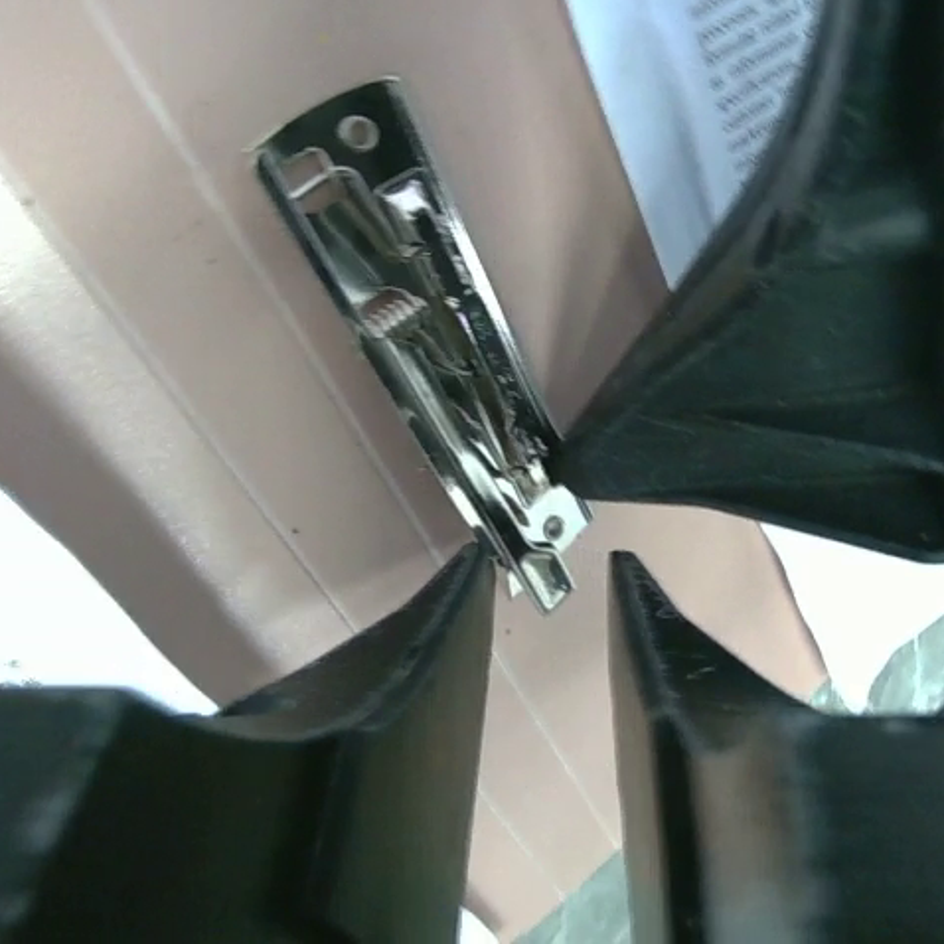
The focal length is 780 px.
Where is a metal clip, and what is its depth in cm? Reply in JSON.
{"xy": [348, 178], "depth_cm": 12.8}
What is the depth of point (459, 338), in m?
0.145
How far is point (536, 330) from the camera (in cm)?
15.5
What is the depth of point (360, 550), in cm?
15.6
